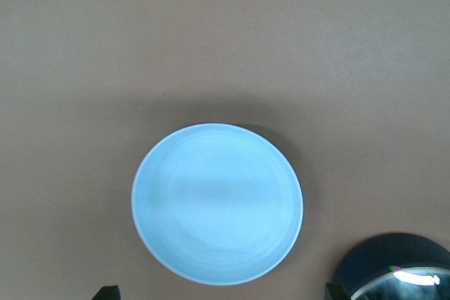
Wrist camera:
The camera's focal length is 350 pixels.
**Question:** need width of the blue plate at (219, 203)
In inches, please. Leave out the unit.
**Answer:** 7.9

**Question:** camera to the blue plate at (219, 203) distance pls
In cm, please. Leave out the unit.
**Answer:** 41.8

